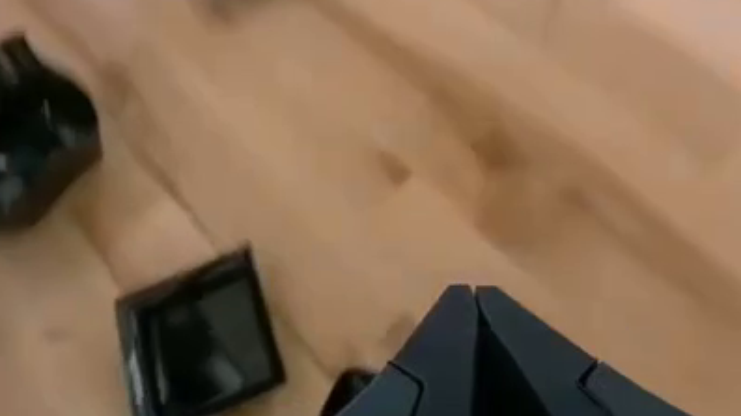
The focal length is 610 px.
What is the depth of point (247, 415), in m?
0.247
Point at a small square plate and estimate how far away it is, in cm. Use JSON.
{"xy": [193, 321], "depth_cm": 25.7}
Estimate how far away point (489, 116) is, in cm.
28.7
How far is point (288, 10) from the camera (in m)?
0.328
